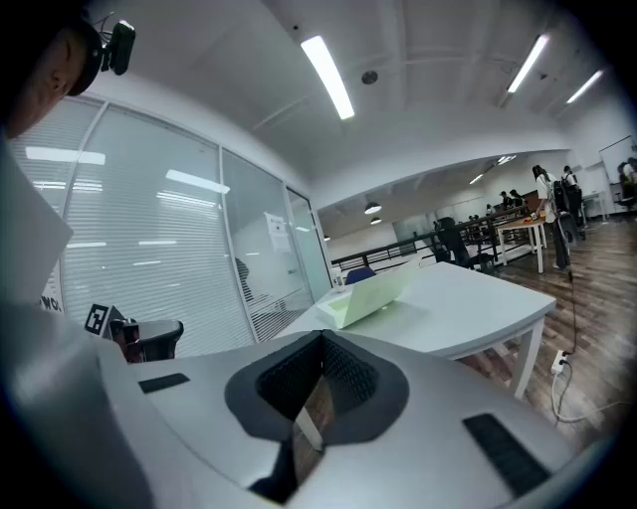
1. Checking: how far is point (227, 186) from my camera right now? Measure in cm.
115.6 cm.
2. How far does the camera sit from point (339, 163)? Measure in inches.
Depth: 114.0 in.
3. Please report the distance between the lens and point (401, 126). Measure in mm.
2391 mm from the camera.
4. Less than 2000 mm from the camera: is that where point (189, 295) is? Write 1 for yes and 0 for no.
1
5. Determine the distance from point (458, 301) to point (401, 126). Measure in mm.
The distance is about 3682 mm.
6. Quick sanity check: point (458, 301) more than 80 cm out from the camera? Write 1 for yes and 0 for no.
0
